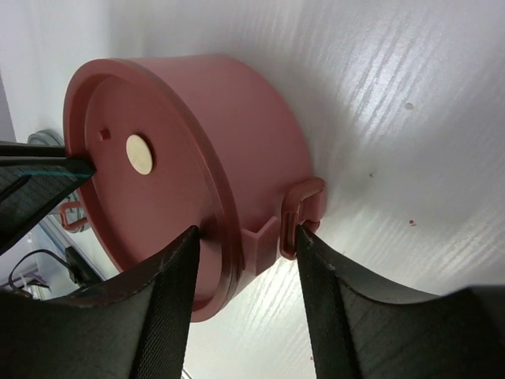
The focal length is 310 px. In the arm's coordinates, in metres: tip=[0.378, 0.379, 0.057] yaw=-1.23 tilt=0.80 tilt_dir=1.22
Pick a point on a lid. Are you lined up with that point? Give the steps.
Lid: pixel (158, 183)
Going straight down, the gripper lands at: (247, 233)
Error right in the picture ≈ -0.045 m
Error up in the picture ≈ 0.019 m
Picture right, in the arm's axes = (cos(yaw), sin(yaw)) = (cos(-1.23), sin(-1.23)) = (0.334, -0.942)
Picture up, in the arm's axes = (-sin(yaw), cos(yaw)) = (0.942, 0.334)
Move = error right × picture right + error up × picture up = -0.045 × (0.334, -0.942) + 0.019 × (0.942, 0.334) = (0.003, 0.049) m
Goal = tip + move = (0.378, 0.379) + (0.003, 0.049) = (0.381, 0.428) m
Length of the move = √(0.003² + 0.049²) = 0.049 m
Lined up (within 0.02 m)? 0.049 ≥ 0.02, so no
